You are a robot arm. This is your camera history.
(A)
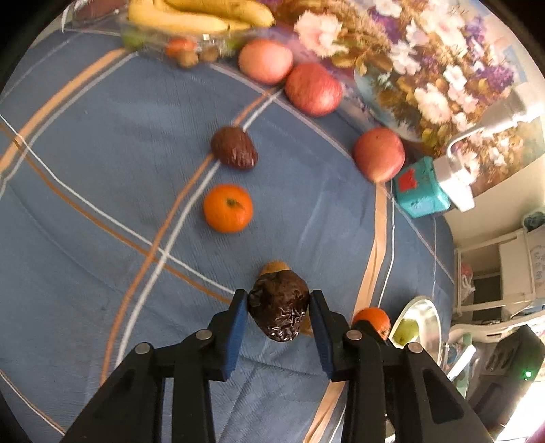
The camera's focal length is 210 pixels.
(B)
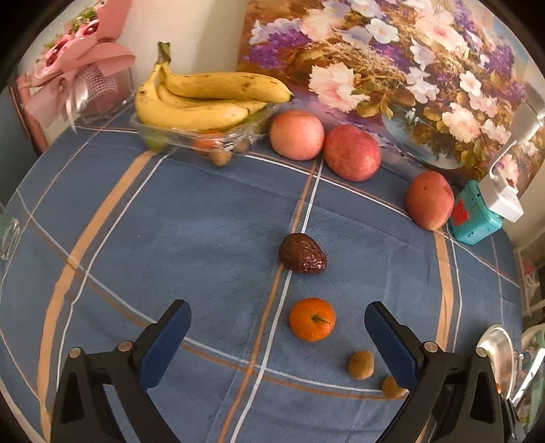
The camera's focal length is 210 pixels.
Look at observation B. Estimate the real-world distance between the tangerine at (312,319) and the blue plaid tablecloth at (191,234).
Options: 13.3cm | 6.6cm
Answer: 13.3cm
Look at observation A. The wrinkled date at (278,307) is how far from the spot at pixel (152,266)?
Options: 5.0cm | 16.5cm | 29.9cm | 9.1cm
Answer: 9.1cm
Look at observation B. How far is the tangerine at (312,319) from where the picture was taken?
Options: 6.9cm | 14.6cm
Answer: 14.6cm
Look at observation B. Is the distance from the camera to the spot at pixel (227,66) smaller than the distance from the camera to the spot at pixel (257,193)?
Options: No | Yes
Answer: No
